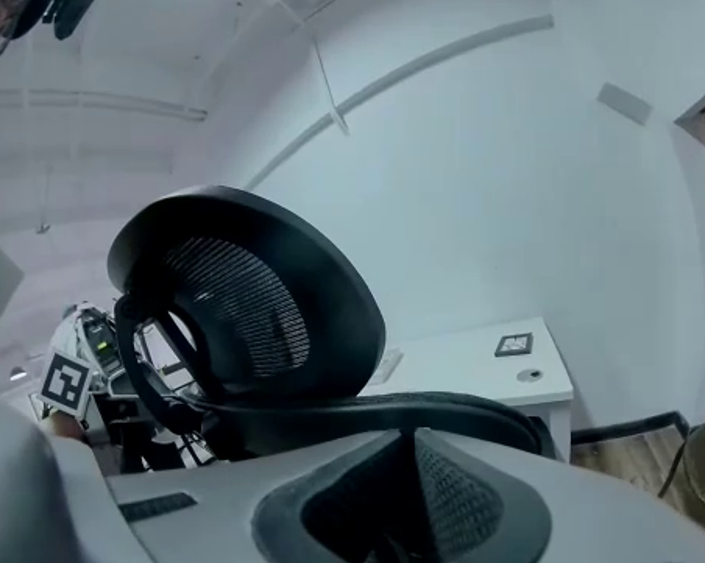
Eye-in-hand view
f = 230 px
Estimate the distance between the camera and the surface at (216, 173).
2.17 m
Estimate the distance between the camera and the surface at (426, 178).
1.08 m
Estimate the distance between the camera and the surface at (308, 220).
1.55 m
